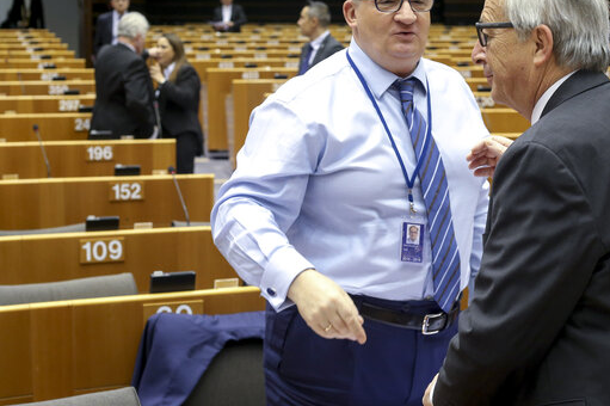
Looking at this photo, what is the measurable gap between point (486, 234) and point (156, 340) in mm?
1667

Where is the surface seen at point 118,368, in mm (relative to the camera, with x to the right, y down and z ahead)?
(-563, 501, 3079)

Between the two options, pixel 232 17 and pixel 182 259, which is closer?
pixel 182 259

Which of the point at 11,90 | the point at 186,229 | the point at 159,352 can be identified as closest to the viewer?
the point at 159,352

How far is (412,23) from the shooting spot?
186 centimetres

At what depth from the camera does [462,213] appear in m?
1.90

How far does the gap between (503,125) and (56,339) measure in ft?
15.0

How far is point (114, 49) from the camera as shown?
6.29 meters

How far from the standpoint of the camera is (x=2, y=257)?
3.87 meters

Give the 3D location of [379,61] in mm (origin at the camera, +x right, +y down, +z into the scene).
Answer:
(139, -265, 1877)

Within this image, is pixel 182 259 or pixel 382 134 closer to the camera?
pixel 382 134

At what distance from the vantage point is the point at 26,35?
1519cm

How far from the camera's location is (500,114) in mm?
6996

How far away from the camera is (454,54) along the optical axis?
1198 centimetres

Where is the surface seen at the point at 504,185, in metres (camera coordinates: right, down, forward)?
(0.26, -0.02, 1.28)

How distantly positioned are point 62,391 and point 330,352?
149 cm

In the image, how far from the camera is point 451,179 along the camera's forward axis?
1.88 metres

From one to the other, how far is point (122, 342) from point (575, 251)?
206 cm

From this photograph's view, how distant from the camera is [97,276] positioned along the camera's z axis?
3.84m

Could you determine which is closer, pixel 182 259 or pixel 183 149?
pixel 182 259

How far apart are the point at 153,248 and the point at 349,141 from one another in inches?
94.2

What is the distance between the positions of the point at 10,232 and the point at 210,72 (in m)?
4.99

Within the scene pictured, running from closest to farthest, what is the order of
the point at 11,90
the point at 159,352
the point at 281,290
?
the point at 281,290
the point at 159,352
the point at 11,90
